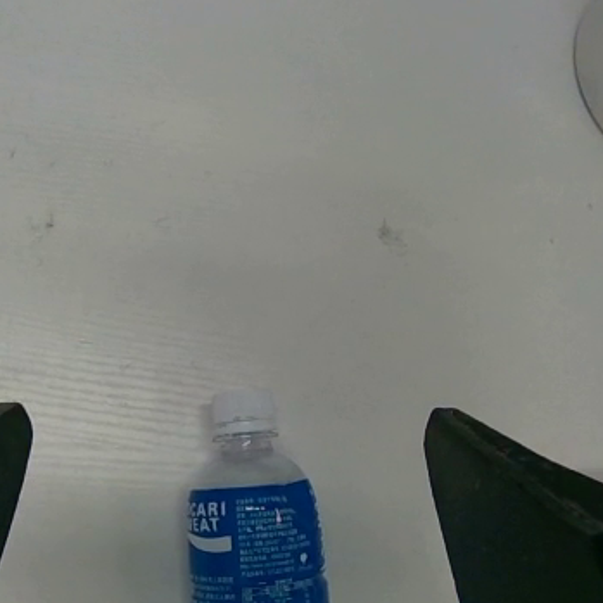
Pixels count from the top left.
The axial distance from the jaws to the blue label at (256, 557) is 1.2 in.
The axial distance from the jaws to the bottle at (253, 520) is 1.7 in.
